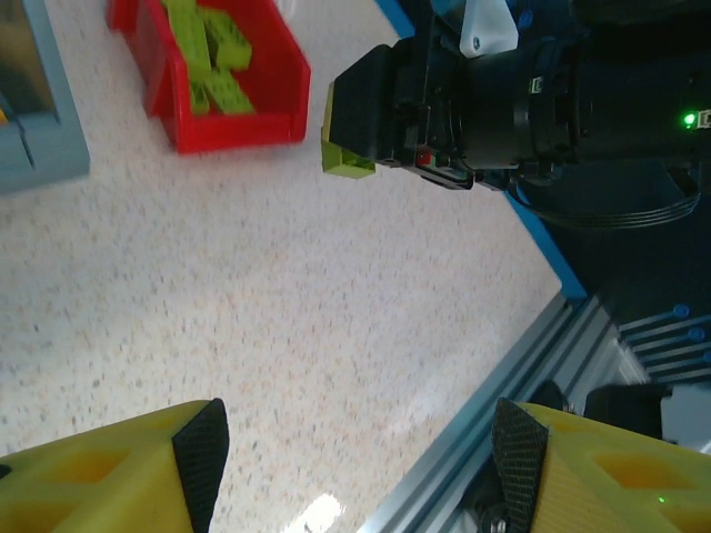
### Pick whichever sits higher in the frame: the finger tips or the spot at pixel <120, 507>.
The finger tips

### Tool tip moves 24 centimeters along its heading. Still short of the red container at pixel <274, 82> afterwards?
Yep

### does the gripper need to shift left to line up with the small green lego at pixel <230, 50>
Yep

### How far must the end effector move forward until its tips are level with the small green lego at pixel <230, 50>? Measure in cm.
36.1 centimeters

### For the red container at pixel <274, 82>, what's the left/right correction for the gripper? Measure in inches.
Left by 3.2 inches

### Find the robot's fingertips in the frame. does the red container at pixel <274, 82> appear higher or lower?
Higher

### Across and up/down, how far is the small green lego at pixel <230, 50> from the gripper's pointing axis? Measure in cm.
Left by 12.0 centimeters, up by 7.0 centimeters

